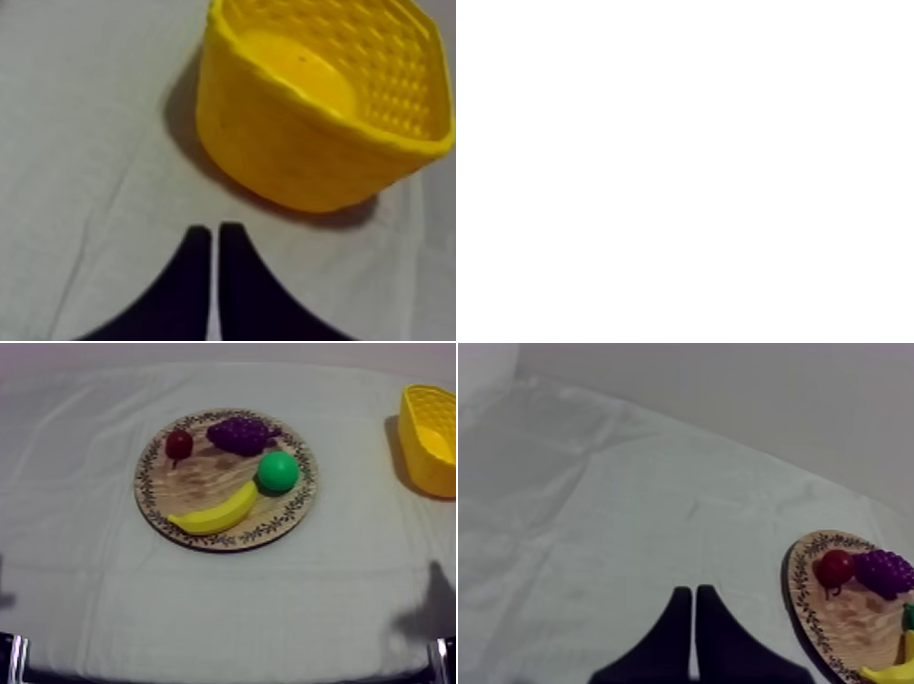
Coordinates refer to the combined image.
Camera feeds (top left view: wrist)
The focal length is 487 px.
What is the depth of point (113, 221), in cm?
28.1
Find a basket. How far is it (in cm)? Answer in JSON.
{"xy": [326, 80], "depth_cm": 43.6}
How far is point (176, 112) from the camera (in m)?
0.354
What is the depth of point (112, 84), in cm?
35.2
